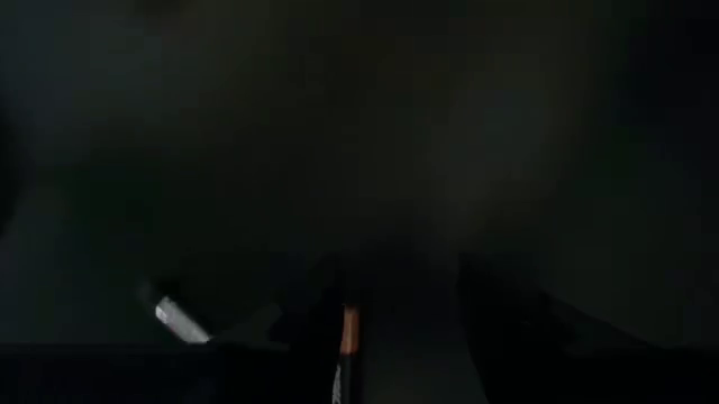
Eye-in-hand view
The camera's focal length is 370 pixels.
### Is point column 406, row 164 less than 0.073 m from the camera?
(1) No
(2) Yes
1

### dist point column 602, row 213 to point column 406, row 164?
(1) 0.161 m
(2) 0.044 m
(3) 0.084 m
3

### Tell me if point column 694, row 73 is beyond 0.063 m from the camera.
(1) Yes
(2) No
1

